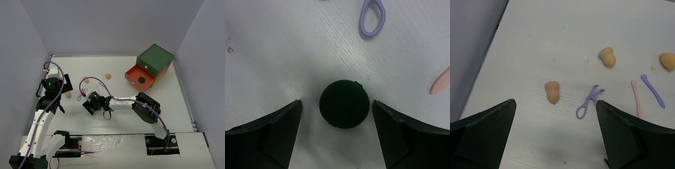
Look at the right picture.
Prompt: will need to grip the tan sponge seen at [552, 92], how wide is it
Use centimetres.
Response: About 3.3 cm.

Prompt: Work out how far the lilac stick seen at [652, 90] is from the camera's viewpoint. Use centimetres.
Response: Its depth is about 37.6 cm.

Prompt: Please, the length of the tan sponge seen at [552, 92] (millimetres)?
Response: Maybe 56 mm.

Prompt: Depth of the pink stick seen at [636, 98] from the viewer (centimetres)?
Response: I'd estimate 37.0 cm.

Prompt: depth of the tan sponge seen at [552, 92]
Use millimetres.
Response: It's about 341 mm away.

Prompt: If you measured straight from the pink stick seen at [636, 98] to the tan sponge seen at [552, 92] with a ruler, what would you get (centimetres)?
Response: It comes to 22.8 cm.

